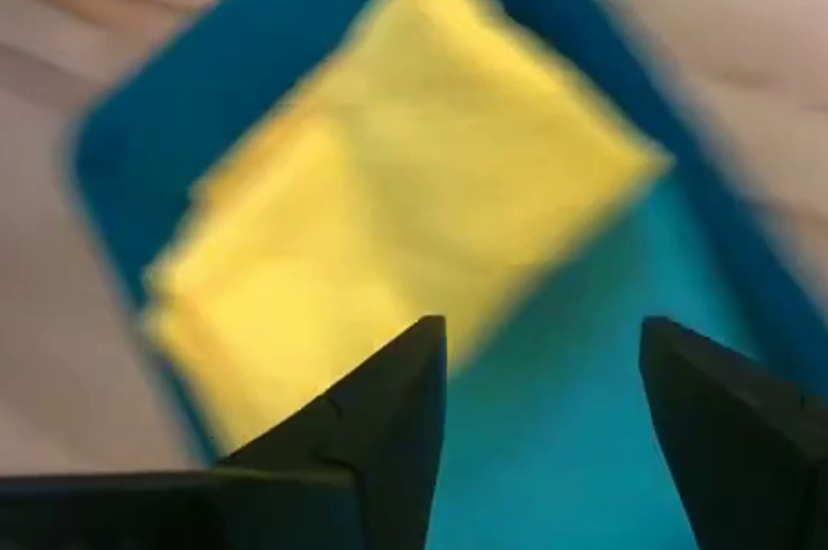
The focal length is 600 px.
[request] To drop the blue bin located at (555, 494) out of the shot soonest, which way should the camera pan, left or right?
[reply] left
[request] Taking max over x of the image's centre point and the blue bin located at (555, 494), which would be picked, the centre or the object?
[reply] the object
